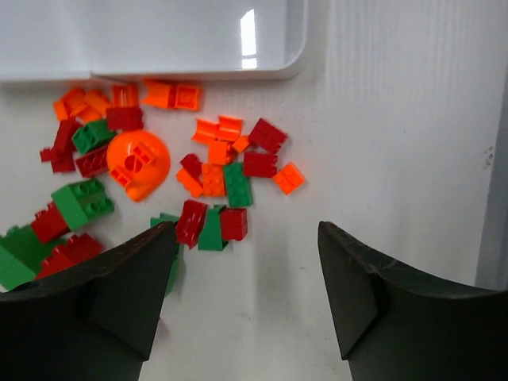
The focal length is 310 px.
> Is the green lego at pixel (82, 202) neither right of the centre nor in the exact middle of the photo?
yes
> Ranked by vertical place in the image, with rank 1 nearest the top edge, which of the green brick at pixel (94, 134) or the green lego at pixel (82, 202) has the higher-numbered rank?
the green lego
